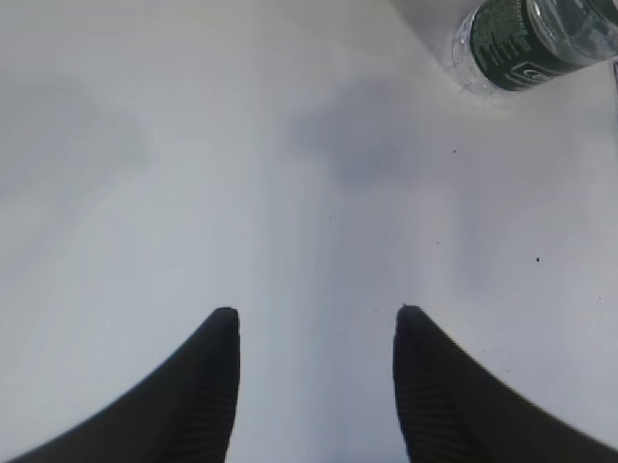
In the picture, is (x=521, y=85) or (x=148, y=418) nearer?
(x=148, y=418)

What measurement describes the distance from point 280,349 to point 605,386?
23.3 cm

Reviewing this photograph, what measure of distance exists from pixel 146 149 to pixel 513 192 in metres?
0.239

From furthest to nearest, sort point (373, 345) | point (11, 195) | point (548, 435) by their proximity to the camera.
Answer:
1. point (373, 345)
2. point (11, 195)
3. point (548, 435)

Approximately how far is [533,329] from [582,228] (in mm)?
78

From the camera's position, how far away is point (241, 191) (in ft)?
0.959

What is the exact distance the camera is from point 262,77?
29.1 cm

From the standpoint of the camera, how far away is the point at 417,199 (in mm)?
311

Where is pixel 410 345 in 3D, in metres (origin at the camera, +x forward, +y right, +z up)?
(0.103, 0.022, -0.024)

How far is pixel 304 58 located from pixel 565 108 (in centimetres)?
18.2

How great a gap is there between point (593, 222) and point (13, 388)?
1.253 feet

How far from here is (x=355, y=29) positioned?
0.299 metres

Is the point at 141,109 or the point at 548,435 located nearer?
the point at 548,435

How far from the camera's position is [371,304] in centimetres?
30.9

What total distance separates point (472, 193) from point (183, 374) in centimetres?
27.0

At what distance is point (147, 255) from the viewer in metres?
0.285

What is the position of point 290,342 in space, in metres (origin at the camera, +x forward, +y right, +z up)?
(0.301, -0.012, -0.069)

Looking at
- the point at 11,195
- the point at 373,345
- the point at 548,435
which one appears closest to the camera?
the point at 548,435

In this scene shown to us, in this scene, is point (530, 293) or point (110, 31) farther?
point (530, 293)

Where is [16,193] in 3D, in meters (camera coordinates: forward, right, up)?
(0.272, -0.165, 0.022)

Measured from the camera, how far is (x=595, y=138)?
0.330m

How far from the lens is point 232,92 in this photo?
28.9cm

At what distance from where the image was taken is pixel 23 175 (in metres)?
0.272
